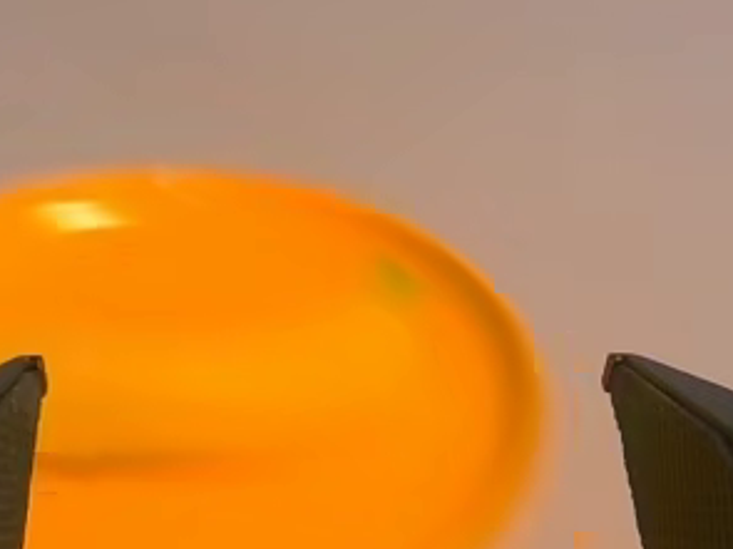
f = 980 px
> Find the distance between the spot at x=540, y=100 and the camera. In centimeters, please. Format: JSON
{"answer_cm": 43.0}
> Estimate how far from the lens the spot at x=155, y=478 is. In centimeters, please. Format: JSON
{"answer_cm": 23.2}
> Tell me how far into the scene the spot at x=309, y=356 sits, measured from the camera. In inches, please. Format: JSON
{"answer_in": 10.5}
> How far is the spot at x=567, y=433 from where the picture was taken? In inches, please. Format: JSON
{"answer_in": 10.6}
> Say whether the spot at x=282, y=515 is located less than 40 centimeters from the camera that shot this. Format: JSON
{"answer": true}
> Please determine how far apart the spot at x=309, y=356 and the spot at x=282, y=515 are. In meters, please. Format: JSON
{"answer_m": 0.051}
